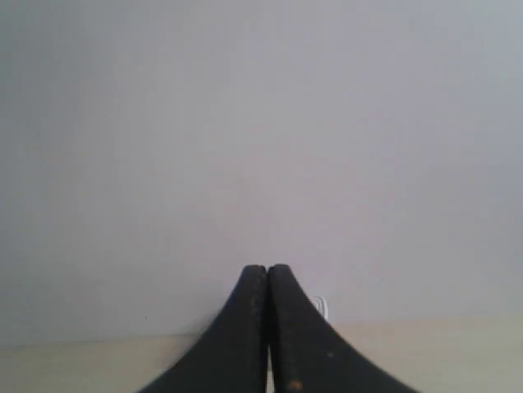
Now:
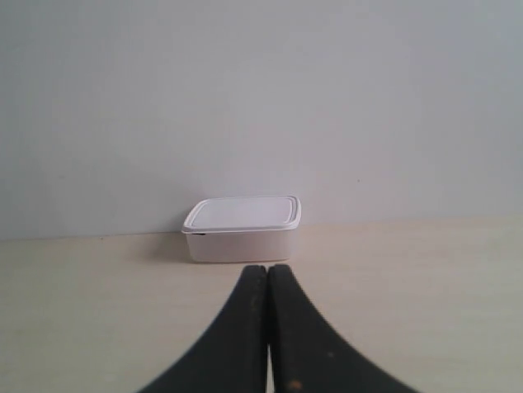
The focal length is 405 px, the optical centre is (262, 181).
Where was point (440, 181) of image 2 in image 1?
[462, 282]
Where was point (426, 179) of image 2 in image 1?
[447, 281]
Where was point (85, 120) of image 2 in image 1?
[126, 235]
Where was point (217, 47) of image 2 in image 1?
[244, 168]
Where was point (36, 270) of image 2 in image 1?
[77, 382]
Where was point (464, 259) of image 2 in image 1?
[492, 367]
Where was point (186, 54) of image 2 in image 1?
[217, 175]
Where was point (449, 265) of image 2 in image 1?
[479, 374]
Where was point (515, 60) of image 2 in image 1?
[517, 170]
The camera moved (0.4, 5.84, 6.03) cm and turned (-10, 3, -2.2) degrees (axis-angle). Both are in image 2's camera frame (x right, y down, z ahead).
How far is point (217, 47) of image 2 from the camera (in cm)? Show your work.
In image 1: (244, 168)
Lens distortion: small
With the camera's turn undone = (244, 168) rotated by (10, -3, 2.2) degrees = (224, 95)
Parallax in y = 95 - 47 = 48 px
Pixels from centre = 95 - 181 = -86 px
Depth = (focal length · move down - pixels from centre · move ahead) / parallax = (405 · 5.84 - (-86) · 6.03) / 48 = (2365.2 - (-518.58)) / 48 = 2883.78 / 48 = 60.1 cm
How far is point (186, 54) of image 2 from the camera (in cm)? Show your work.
In image 1: (217, 175)
Lens distortion: small
With the camera's turn undone = (217, 175) rotated by (10, -3, 2.2) degrees = (196, 101)
Parallax in y = 101 - 54 = 47 px
Pixels from centre = 101 - 181 = -80 px
Depth = (focal length · move down - pixels from centre · move ahead) / parallax = (405 · 5.84 - (-80) · 6.03) / 47 = (2365.2 - (-482.4)) / 47 = 2847.6 / 47 = 60.6 cm
